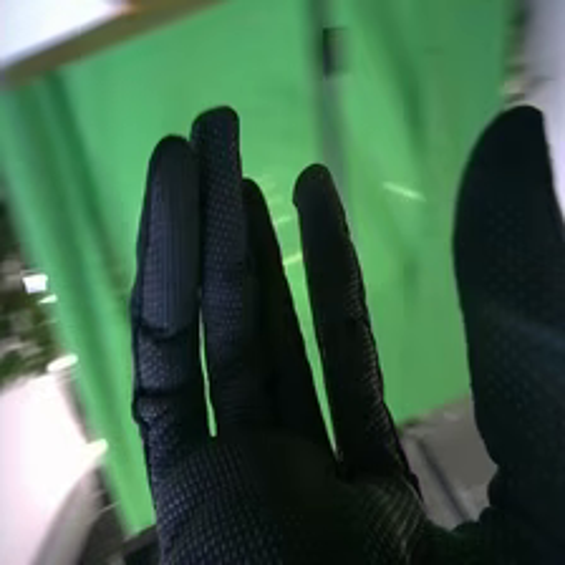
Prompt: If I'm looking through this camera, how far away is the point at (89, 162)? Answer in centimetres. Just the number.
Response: 103.2

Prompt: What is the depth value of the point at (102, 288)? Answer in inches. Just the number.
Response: 43.7

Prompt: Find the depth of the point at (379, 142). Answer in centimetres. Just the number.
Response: 115.1

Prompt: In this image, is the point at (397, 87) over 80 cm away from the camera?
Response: Yes

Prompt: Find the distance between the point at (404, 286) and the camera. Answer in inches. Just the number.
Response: 51.6

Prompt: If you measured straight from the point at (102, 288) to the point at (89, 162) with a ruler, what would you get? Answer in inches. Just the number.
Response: 10.7

